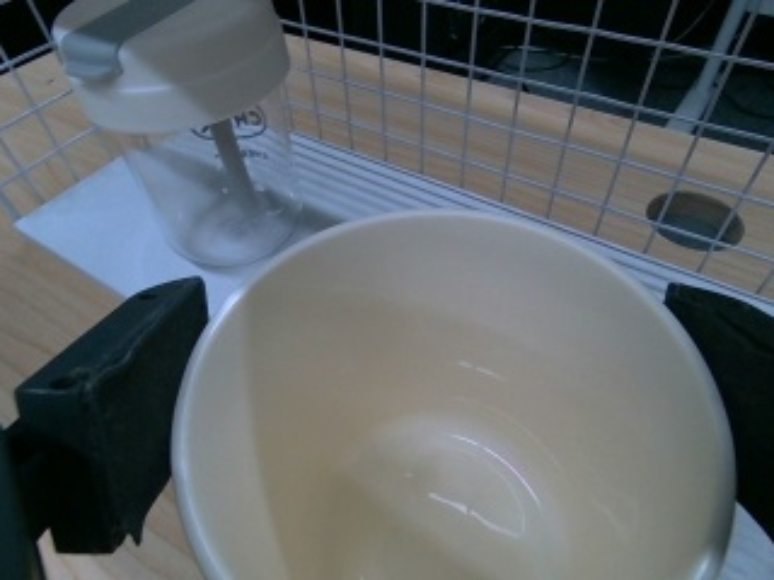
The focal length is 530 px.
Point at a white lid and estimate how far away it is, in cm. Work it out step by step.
Position in the image: (177, 61)
Edge pixels: (66, 66), (286, 66)
Span in the image = 286 - 66 = 220 px
True span ≈ 7.6 cm
Distance from the camera = focal length × true span / span in the image = 530 × 7.6 / 220 = 18.3 cm
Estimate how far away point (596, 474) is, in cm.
9.3
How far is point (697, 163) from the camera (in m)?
0.323
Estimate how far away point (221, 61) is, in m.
0.182
